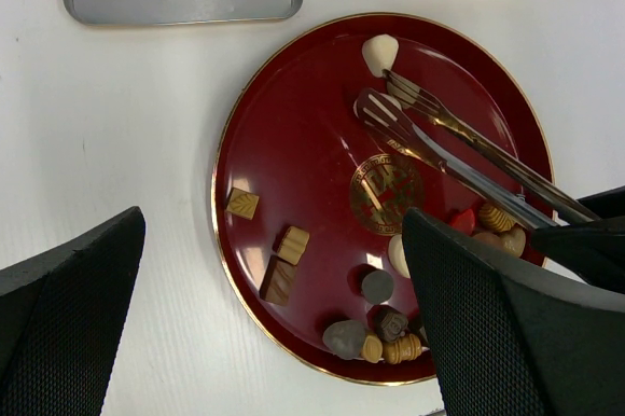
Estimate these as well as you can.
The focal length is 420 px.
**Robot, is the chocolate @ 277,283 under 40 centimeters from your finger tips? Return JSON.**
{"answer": true}

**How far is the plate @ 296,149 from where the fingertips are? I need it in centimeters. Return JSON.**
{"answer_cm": 20.3}

